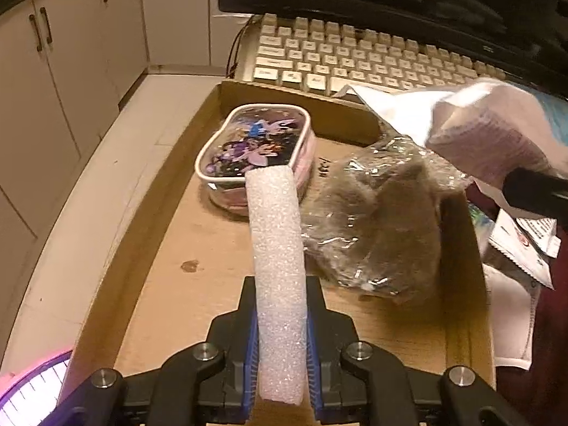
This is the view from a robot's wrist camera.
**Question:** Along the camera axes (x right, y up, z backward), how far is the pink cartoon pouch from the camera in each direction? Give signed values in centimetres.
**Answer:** [-1.7, 2.9, -21.9]

